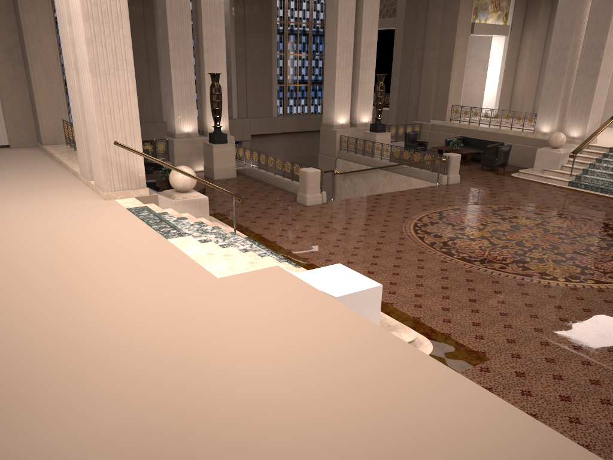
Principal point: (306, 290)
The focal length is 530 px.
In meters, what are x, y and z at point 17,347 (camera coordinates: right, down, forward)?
(-2.37, 0.46, 4.32)

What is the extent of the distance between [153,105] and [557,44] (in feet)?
48.6

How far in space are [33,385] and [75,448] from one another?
2.87 ft

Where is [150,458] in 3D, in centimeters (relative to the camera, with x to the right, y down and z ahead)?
(-93, 100, 316)

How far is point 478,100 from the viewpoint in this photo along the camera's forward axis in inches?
1004

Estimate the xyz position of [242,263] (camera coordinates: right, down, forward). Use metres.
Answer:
(-0.80, -0.33, 6.57)

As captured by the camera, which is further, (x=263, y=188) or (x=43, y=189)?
(x=263, y=188)

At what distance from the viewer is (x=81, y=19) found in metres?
7.71

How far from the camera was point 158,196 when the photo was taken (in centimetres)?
921

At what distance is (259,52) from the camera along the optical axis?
23.0 metres

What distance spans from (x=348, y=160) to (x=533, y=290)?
1128cm

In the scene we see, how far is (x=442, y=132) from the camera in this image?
20.4 meters

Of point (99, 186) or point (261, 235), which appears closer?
point (99, 186)

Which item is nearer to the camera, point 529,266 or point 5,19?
point 529,266

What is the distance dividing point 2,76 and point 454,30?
1499 cm

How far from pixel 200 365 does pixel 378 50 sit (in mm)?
26956

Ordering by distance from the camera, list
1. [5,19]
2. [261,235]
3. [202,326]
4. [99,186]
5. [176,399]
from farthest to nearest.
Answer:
[5,19]
[261,235]
[99,186]
[202,326]
[176,399]

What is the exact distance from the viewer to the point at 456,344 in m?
6.50

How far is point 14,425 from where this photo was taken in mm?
3410

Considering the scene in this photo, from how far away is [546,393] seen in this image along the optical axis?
556 centimetres

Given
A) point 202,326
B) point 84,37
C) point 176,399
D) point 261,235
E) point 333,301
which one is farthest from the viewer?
point 261,235

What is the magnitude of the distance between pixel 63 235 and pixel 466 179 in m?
12.0

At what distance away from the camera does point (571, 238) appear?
34.8 ft
